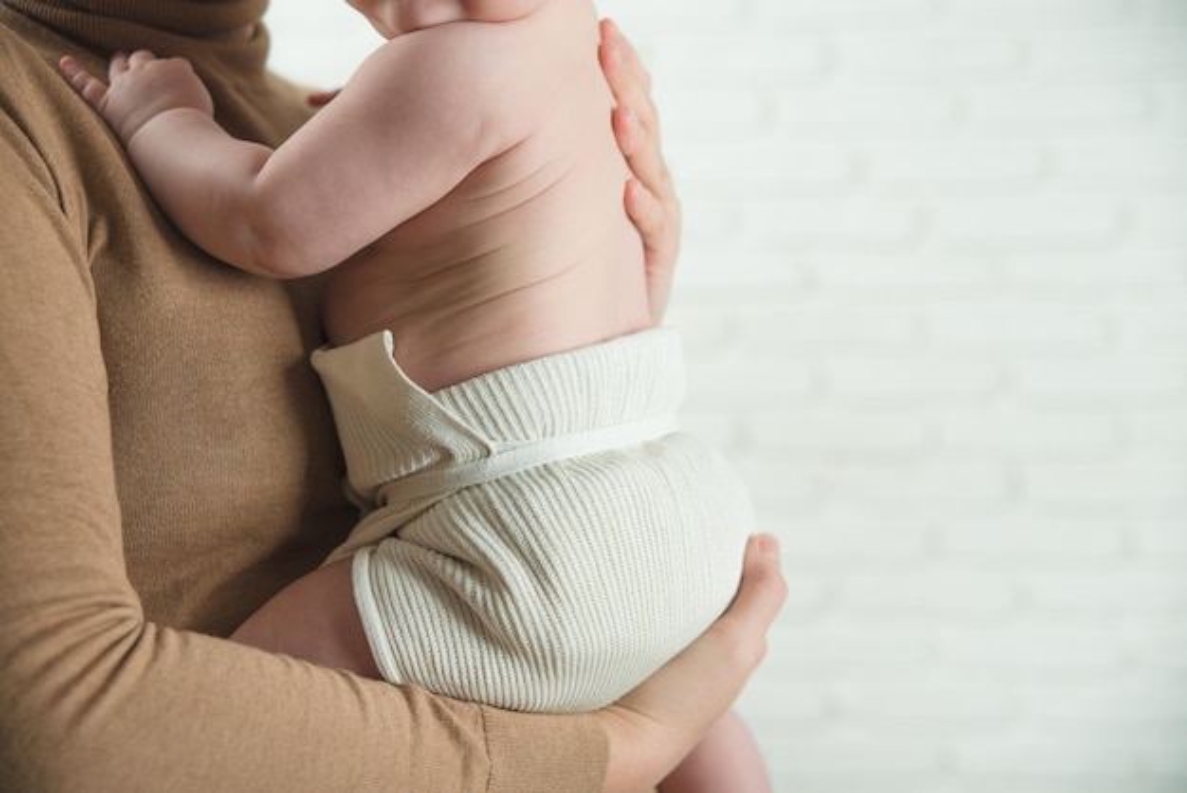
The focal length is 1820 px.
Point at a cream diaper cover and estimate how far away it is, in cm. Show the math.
Pixel: (533, 522)
Edges: (347, 477), (738, 568)
Apparent size = sqrt((738 - 347)**2 + (568 - 477)**2) = 401 px
True size ~ 21.0 cm
Depth = focal length * true size / apparent size = 1820 * 21.0 / 401 = 95.3 cm
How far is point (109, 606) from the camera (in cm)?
80.2
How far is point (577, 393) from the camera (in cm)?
97.1
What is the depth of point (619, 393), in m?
0.993
